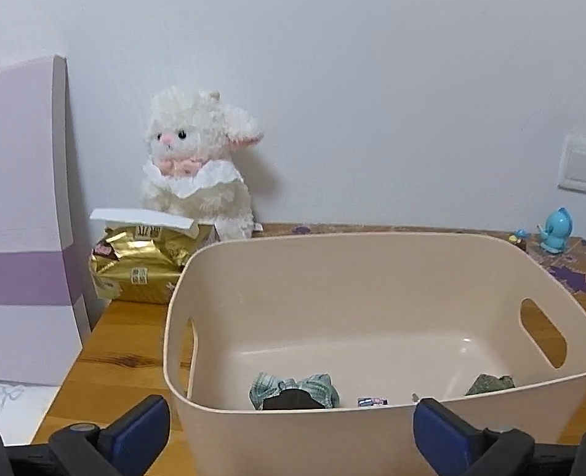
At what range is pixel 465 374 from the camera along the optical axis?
1.324 feet

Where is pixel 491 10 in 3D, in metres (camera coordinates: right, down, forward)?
(0.286, -0.342, 0.573)

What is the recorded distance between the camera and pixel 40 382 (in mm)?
704

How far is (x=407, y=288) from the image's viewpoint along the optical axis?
16.76 inches

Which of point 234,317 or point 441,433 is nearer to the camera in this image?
point 441,433

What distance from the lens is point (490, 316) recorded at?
420 millimetres

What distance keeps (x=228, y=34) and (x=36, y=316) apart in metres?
0.53

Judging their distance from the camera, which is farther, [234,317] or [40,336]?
[40,336]

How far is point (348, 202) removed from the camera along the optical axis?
708 mm

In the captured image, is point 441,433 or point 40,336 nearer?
point 441,433

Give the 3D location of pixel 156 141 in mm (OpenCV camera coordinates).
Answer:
(-173, -126, 564)

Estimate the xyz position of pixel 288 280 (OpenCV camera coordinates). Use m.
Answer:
(-0.004, 0.038, 0.410)

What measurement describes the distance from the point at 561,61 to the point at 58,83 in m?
0.76

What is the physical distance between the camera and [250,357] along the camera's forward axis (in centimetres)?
42.4

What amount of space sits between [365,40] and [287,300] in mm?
400

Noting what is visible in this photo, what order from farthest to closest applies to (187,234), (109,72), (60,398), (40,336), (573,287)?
1. (40,336)
2. (109,72)
3. (573,287)
4. (187,234)
5. (60,398)

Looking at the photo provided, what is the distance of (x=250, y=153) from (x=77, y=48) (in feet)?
1.04

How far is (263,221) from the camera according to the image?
0.72 metres

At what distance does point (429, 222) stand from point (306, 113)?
260 millimetres

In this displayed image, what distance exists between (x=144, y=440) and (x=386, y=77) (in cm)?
61.2

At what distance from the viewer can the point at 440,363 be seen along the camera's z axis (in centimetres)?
42.0

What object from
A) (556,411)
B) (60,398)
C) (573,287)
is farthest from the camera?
(573,287)

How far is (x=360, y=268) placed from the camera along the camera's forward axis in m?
0.41
